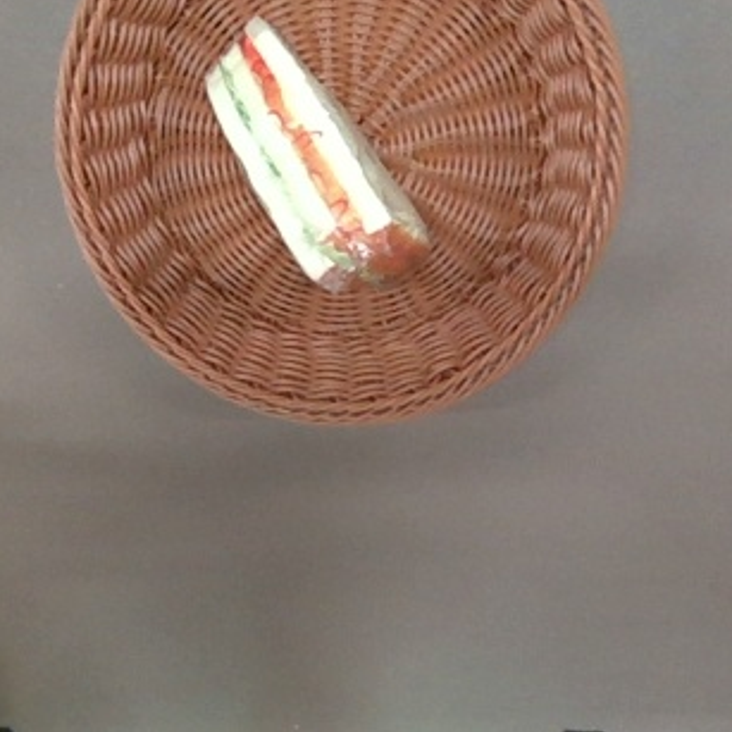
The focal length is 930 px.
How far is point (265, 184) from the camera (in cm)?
44.3
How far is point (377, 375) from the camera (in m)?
0.538
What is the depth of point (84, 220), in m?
0.495
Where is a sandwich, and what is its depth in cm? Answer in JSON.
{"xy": [344, 215], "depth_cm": 41.8}
